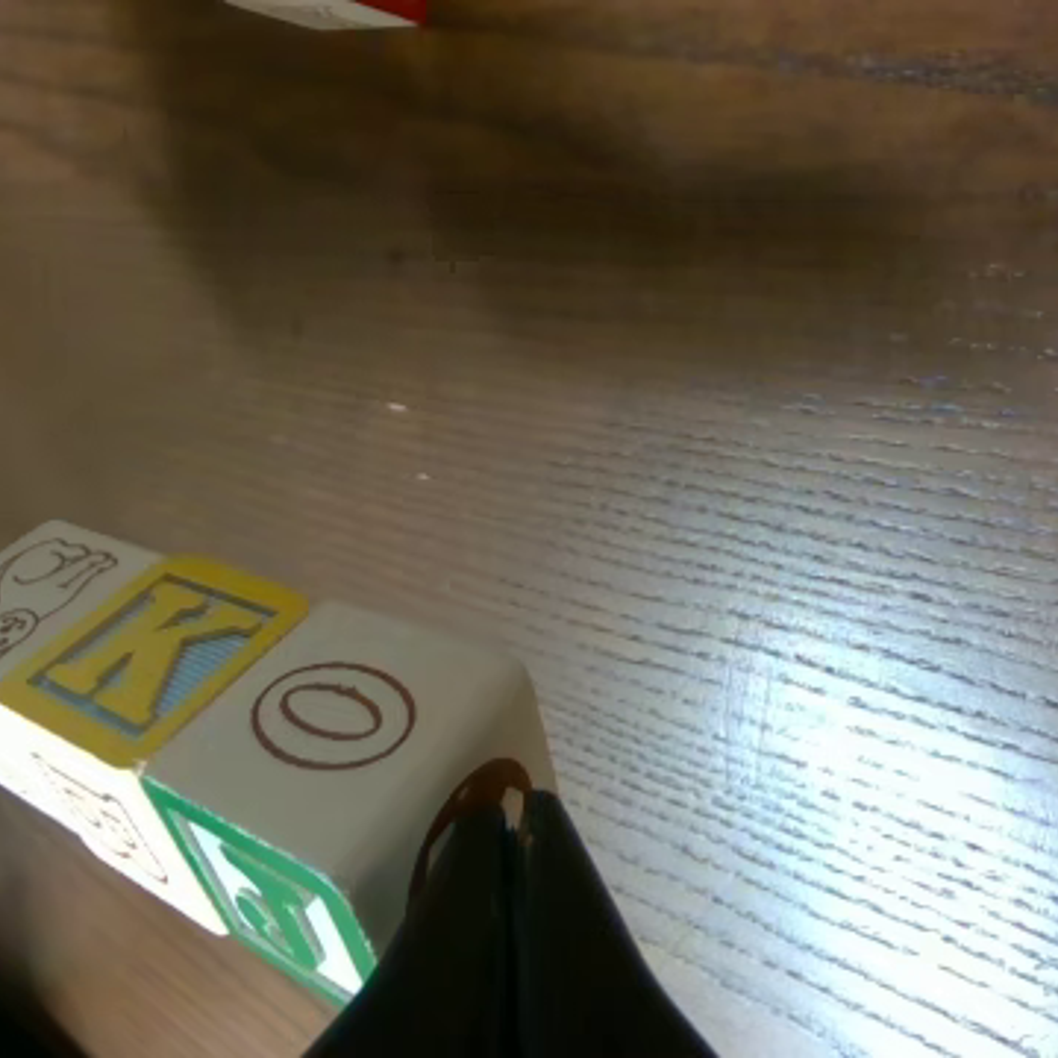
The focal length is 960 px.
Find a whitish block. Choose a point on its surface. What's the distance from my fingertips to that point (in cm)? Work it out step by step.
Where the fingertips would meet: pixel (486, 875), depth ~ 9.5 cm
Whitish block: pixel (304, 780), depth ~ 9.4 cm
Forward = object depth - fingertip depth = 9.4 - 9.5 = -0.1 cm
Right of the fingertips ~ -1.8 cm
Down from the fingertips ~ -1.0 cm
Straight-line distance = sqrt(forward**2 + right**2 + down**2) = sqrt((-0.1)**2 + (-1.8)**2 + (-1.0)**2) = 2.1 cm
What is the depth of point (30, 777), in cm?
12.4
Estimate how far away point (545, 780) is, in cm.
10.5
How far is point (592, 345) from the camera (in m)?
0.193
